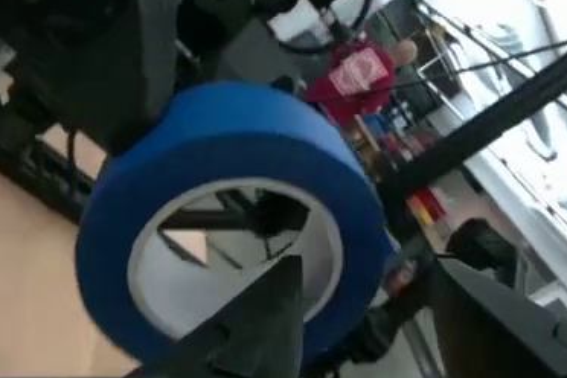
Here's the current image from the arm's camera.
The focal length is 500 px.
The gripper must shift which way to line up with the blue roll located at column 240, row 133, left or right?
A) right B) left
B
please estimate depth for the blue roll located at column 240, row 133
A) 84 mm B) 181 mm C) 391 mm
A
